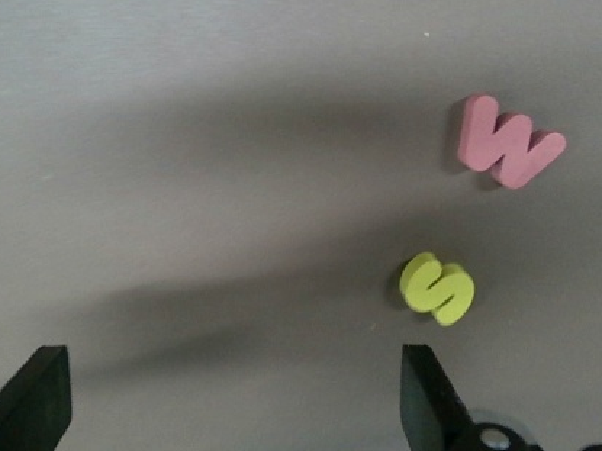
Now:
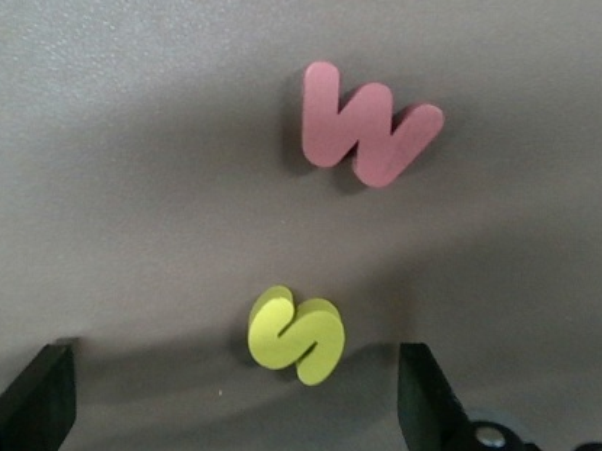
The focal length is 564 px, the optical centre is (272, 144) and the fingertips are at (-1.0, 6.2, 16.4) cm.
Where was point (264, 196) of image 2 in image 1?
[426, 186]
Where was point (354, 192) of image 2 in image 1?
[491, 188]
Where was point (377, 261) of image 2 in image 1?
[501, 241]
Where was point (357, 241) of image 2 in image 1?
[489, 225]
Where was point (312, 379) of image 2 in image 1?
[446, 321]
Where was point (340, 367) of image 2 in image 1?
[466, 315]
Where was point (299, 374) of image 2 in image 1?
[437, 317]
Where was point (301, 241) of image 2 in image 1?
[448, 221]
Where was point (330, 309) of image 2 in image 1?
[464, 273]
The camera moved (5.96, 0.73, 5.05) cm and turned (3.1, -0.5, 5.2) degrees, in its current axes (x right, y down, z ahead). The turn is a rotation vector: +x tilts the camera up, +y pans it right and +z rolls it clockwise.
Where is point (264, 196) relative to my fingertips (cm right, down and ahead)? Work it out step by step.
Match in image 1: (426, 186)
Lens distortion: small
With the camera's turn undone = (426, 186) rotated by (-3.1, 0.5, -5.2) degrees = (437, 202)
Shift in x = 437 - 264 = 173 px
Pixels from centre = 437 - 272 = 165 px
Depth = (focal length · move right - pixels from centre · move ahead) / shift = (564 · 5.96 - 165 · 5.05) / 173 = (3361.44 - 833.25) / 173 = 2528.19 / 173 = 14.6 cm
Right of the camera = (x - centre x) · depth / focal length = (264 - 272) · 14.6 / 564 = -0.2 cm
Down from the camera = (y - centre y) · depth / focal length = (196 - 144) · 14.6 / 564 = 1.3 cm
Offset = (right, down, depth) - fingertips = (-0.2, 1.3, 14.6) - (-1.0, 6.2, 16.4) = (0.8, -4.9, -1.8) cm
Would closing now pinch that exact spot? no
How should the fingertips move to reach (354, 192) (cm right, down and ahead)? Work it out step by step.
Match in image 1: (491, 188)
Lens distortion: small
With the camera's turn undone = (491, 188) rotated by (-3.1, 0.5, -5.2) degrees = (502, 199)
Shift in x = 502 - 354 = 148 px
Pixels from centre = 502 - 272 = 230 px
Depth = (focal length · move right - pixels from centre · move ahead) / shift = (564 · 5.96 - 230 · 5.05) / 148 = (3361.44 - 1161.5) / 148 = 2199.94 / 148 = 14.9 cm
Right of the camera = (x - centre x) · depth / focal length = (354 - 272) · 14.9 / 564 = 2.2 cm
Down from the camera = (y - centre y) · depth / focal length = (192 - 144) · 14.9 / 564 = 1.3 cm
Offset = (right, down, depth) - fingertips = (2.2, 1.3, 14.9) - (-1.0, 6.2, 16.4) = (3.2, -4.9, -1.5) cm
Would closing now pinch that exact spot? no
